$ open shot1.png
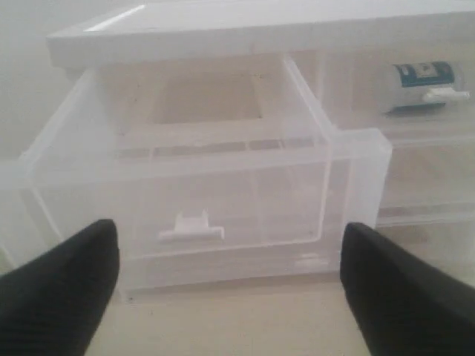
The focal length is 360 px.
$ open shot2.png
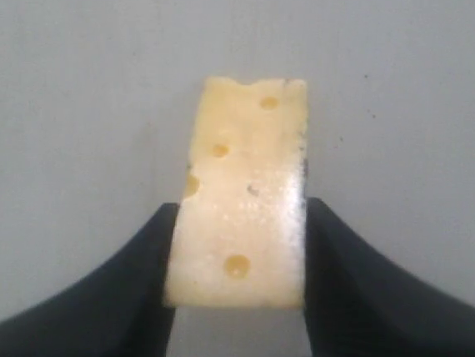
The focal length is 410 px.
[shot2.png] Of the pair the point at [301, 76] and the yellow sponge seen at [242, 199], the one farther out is the point at [301, 76].
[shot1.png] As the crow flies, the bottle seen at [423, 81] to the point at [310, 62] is 0.09 m.
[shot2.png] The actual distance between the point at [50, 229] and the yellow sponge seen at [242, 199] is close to 0.08 m.
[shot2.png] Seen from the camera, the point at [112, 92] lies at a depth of 0.14 m.
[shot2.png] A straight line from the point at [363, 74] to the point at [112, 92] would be 0.08 m long.
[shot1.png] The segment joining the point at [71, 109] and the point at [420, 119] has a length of 0.26 m.
